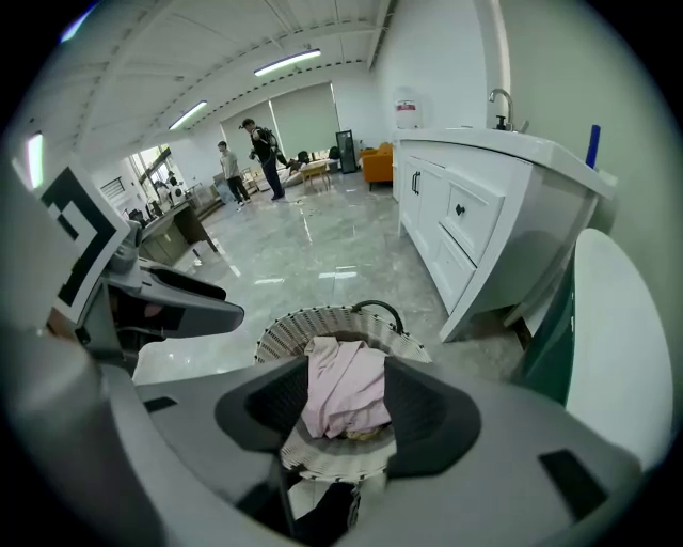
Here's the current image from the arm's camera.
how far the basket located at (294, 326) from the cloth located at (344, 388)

22.1 centimetres

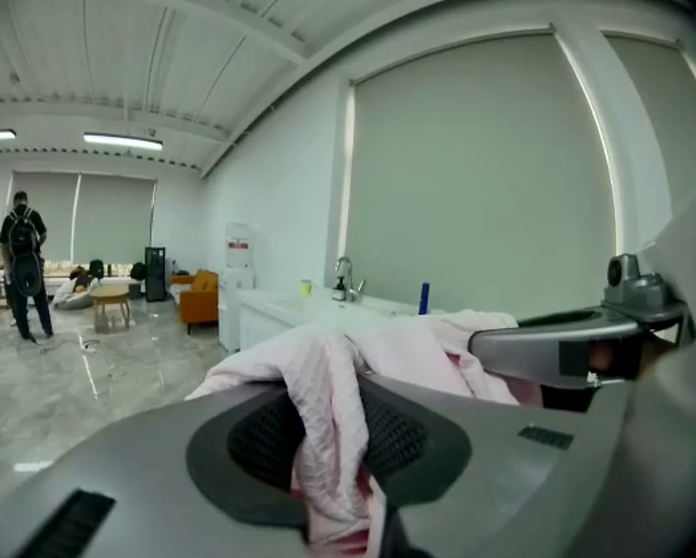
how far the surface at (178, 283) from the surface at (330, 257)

322.5 centimetres

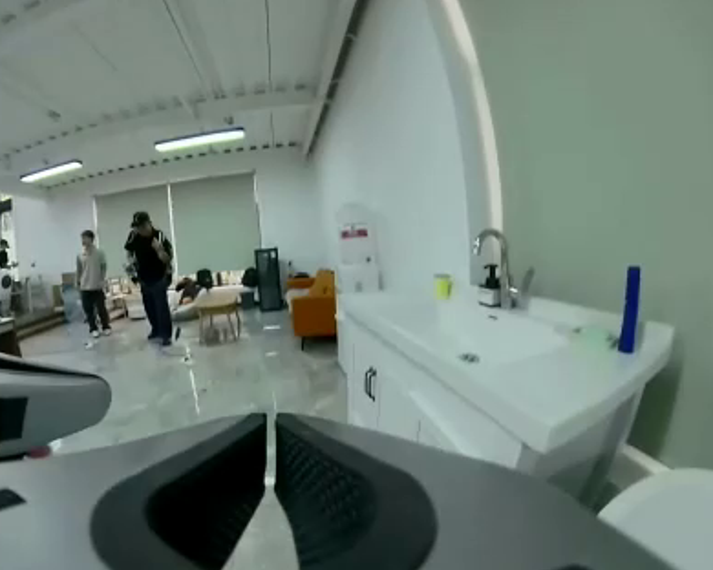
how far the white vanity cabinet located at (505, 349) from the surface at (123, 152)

474.0 centimetres

